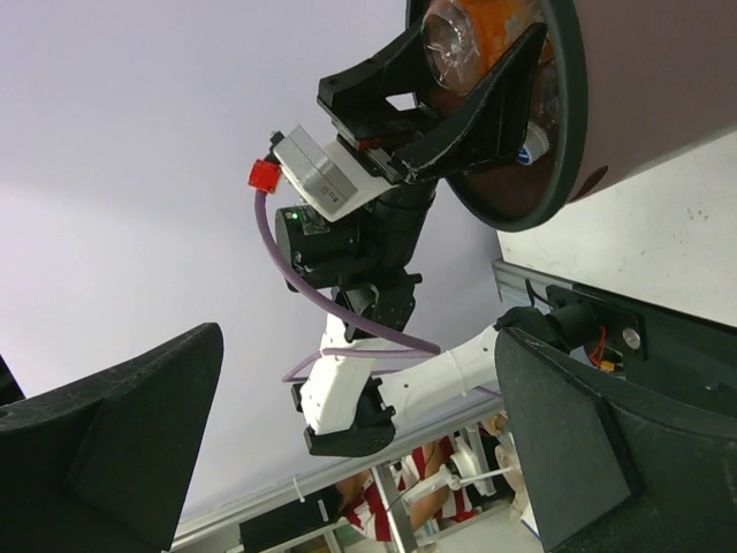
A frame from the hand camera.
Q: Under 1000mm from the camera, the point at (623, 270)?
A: yes
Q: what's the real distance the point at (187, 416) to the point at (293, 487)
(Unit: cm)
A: approximately 89.1cm
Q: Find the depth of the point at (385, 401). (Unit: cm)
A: approximately 60.2cm
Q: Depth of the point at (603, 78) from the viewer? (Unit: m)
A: approximately 0.198m
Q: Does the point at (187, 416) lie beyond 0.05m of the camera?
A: yes
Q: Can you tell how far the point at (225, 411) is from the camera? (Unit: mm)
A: approximately 882mm
